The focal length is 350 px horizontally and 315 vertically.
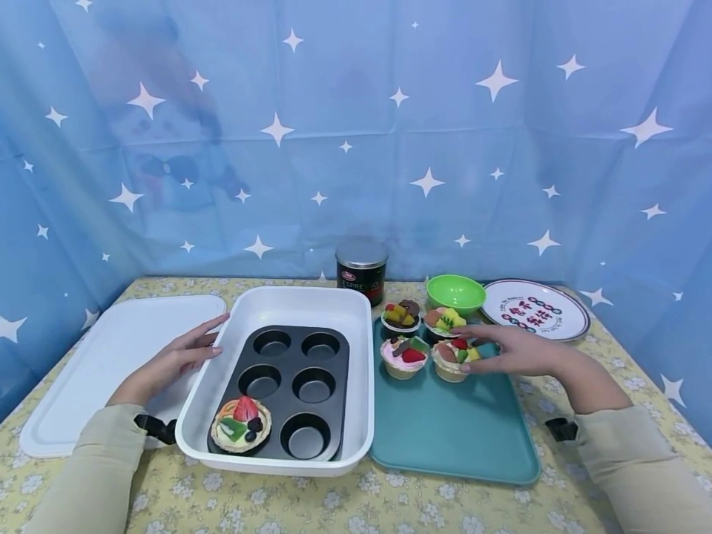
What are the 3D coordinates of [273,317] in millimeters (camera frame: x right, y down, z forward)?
(-153, 104, 637)

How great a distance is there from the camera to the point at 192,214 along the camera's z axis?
2.380 feet

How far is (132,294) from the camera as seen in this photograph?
0.75 metres

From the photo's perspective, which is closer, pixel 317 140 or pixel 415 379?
pixel 415 379

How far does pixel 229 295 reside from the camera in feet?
2.43

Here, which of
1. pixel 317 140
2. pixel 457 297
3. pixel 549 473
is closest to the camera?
pixel 549 473

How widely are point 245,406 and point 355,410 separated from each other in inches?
6.59

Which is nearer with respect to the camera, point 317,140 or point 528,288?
point 317,140

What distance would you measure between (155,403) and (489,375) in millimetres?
514

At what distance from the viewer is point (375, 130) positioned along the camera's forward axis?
64.1cm

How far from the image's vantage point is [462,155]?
2.173ft

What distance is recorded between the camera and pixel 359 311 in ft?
2.07

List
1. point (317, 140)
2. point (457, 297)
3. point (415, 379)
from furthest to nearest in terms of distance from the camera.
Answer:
point (457, 297) > point (317, 140) > point (415, 379)

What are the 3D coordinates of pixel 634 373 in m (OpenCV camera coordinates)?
(0.453, 0.194, 0.609)

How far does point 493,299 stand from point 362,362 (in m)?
0.34

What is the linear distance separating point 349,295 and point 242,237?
29.5 cm

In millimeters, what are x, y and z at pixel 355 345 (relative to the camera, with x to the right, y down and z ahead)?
(-1, 151, 607)

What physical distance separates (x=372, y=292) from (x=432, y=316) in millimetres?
133

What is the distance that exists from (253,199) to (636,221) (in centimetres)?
70.8

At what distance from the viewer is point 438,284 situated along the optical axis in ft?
2.38

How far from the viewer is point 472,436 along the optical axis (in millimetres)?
492

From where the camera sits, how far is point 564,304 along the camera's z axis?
0.74m
